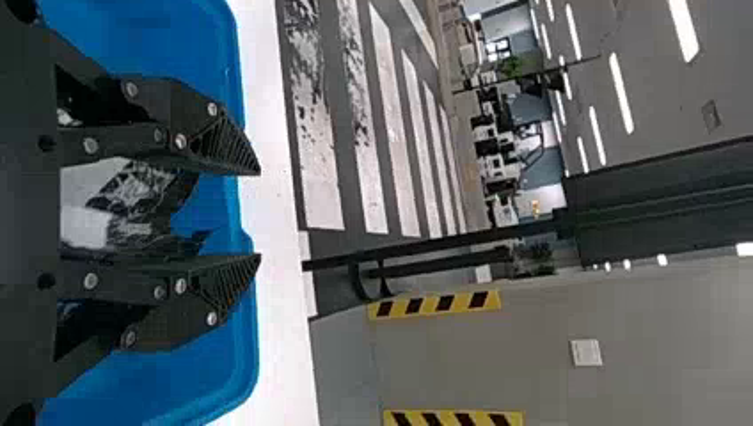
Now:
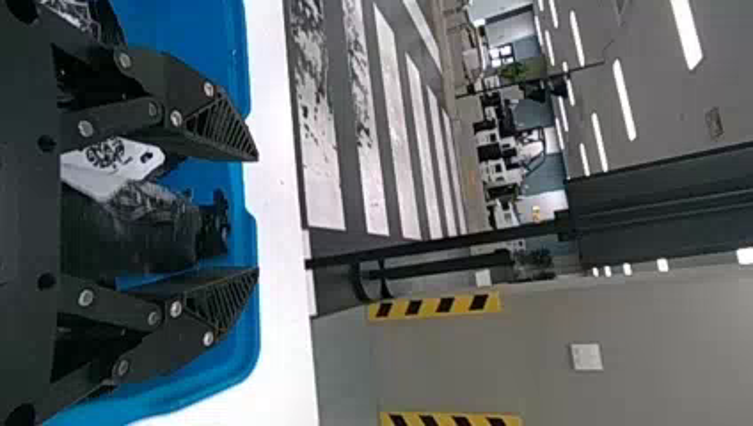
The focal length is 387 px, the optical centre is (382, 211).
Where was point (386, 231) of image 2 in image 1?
[385, 230]
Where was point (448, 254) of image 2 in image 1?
[447, 253]
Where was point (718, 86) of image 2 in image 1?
[715, 78]
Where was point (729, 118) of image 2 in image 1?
[726, 110]
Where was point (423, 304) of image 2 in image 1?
[423, 302]
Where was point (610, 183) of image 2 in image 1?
[607, 181]
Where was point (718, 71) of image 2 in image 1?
[715, 64]
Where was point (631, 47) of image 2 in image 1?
[627, 40]
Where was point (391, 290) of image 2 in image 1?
[391, 288]
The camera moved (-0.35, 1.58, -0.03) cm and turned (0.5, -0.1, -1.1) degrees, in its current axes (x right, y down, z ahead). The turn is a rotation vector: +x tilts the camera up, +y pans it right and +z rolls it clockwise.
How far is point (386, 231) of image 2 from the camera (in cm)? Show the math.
In image 1: (385, 230)
Lens distortion: small
With the camera's turn undone = (385, 230) rotated by (-0.5, 0.1, 1.1) degrees = (385, 233)
Shift in y = 233 - 231 = 2 px, too small to triangulate
Depth ~ 293.1 cm
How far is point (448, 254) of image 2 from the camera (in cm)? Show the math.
In image 1: (447, 253)
Lens distortion: small
With the camera's turn undone = (447, 253) rotated by (-0.5, 0.1, 1.1) degrees = (447, 258)
Shift in y = 258 - 254 = 4 px, too small to triangulate
Depth ~ 489.9 cm
